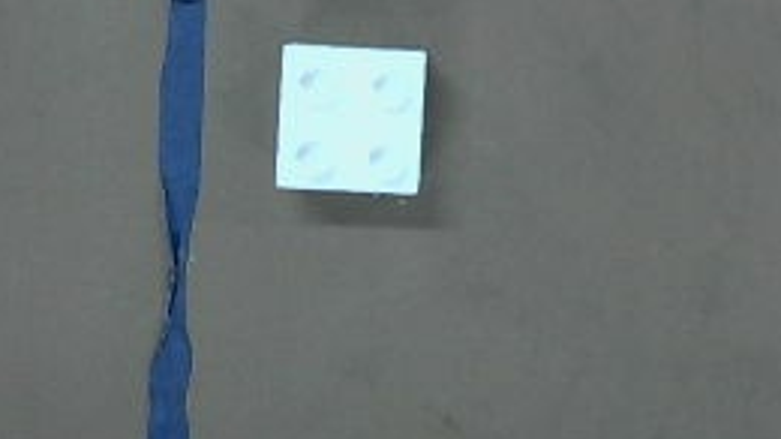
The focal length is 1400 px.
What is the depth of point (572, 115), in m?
0.330
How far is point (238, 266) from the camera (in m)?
0.329
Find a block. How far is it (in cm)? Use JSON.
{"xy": [349, 100], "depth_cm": 31.1}
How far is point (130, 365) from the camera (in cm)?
32.8
